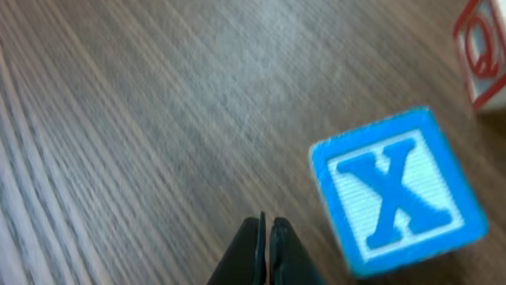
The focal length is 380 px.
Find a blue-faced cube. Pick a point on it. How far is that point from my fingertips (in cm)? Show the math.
Where the fingertips would meet: pixel (265, 236), depth ≈ 9.5 cm
Blue-faced cube: pixel (405, 212), depth ≈ 8.1 cm
Forward = object depth - fingertip depth = 8.1 - 9.5 = -1.4 cm
Right of the fingertips ≈ 3.0 cm
Down from the fingertips ≈ -1.0 cm
Distance = √(forward² + right² + down²) = √((-1.4)² + 3.0² + (-1.0)²) = 3.5 cm
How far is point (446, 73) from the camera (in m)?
0.121
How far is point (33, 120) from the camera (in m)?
0.137
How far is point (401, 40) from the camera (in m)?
0.127
